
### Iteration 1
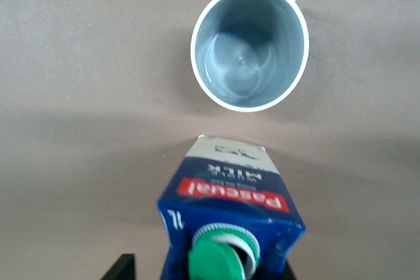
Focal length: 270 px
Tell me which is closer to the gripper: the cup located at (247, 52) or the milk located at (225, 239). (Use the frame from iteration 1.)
The milk.

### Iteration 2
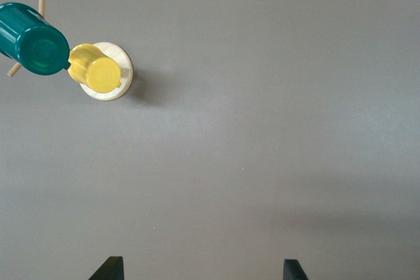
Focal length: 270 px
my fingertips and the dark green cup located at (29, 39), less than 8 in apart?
No.
